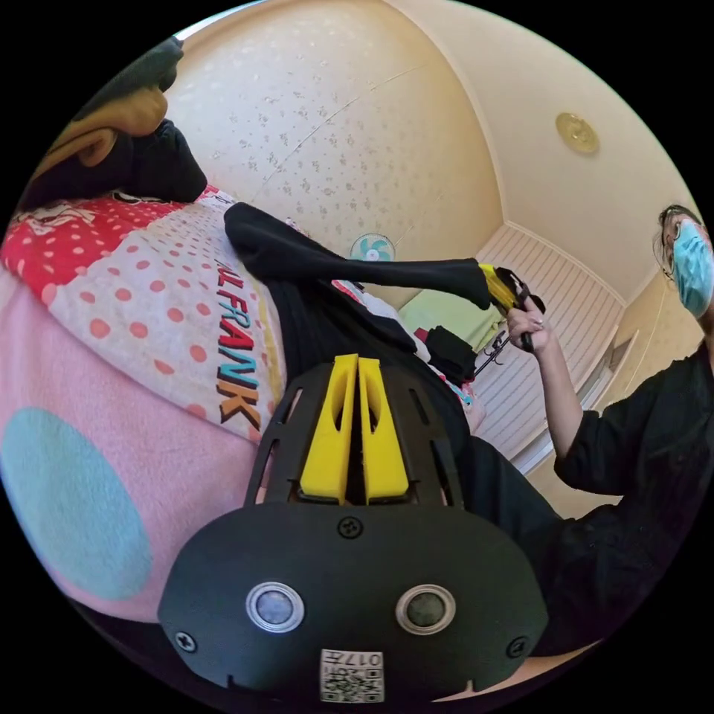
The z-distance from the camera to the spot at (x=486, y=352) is 2.29m.
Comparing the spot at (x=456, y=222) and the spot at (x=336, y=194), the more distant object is the spot at (x=456, y=222).
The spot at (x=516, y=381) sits 2.08m from the camera.
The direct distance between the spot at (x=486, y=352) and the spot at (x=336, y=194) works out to 2.33m.
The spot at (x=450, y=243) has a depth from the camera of 2.29m.
